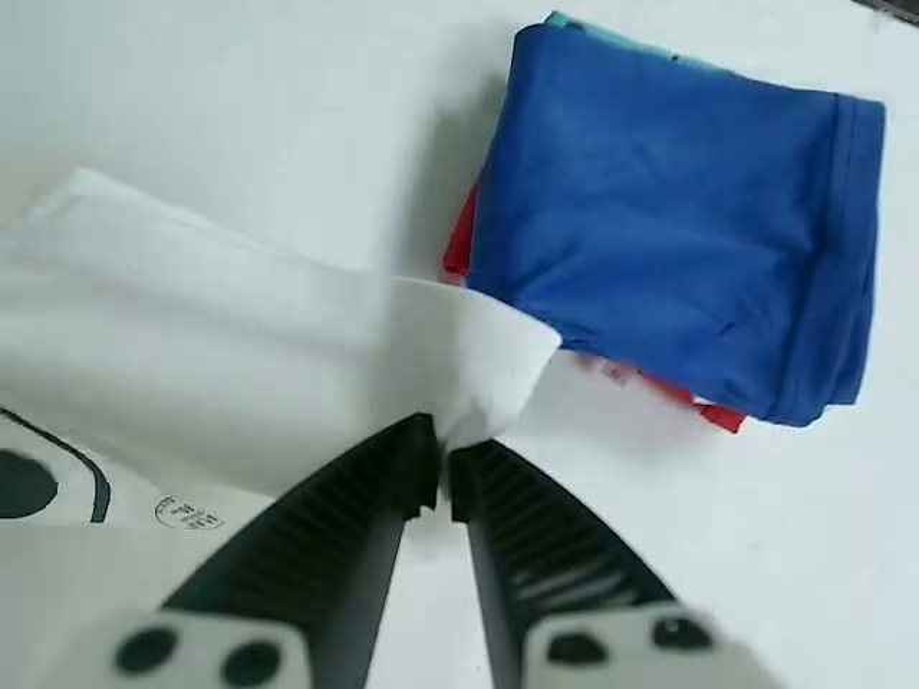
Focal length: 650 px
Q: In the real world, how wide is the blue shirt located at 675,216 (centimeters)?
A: Somewhere near 16.5cm.
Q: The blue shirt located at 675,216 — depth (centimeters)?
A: It's about 26.6cm away.
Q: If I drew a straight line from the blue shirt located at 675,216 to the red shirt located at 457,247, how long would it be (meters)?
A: Best guess: 0.093m.
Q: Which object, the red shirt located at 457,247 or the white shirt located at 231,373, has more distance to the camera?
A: The red shirt lies farther out.
